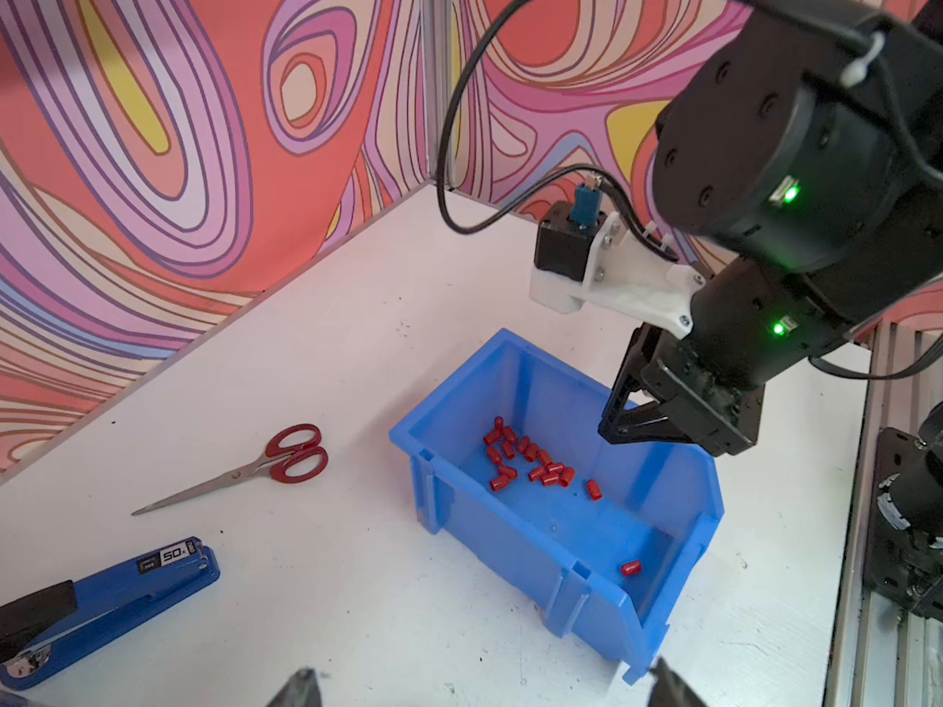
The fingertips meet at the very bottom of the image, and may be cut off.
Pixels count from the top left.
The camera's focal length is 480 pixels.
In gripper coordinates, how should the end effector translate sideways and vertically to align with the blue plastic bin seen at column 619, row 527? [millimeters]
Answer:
130 millimeters right and 199 millimeters down
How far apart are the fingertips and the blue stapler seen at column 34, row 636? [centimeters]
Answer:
40.9 centimeters
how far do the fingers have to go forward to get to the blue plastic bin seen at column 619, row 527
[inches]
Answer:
11.8 inches
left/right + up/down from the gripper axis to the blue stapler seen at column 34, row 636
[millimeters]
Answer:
315 millimeters left and 191 millimeters down
